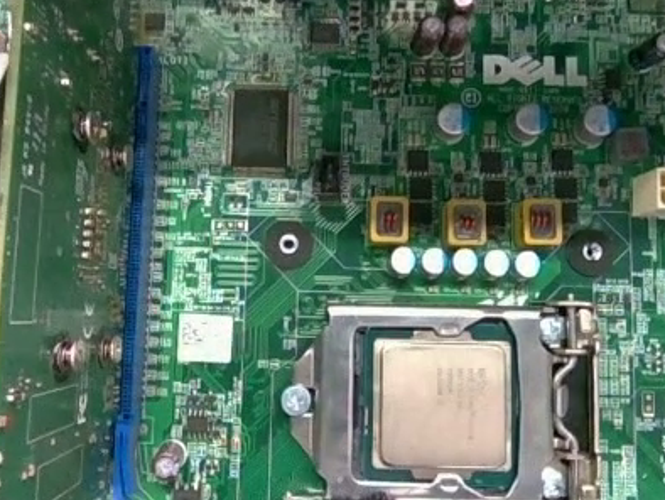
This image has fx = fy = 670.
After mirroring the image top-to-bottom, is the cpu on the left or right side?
right
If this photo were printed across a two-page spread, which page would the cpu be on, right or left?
right
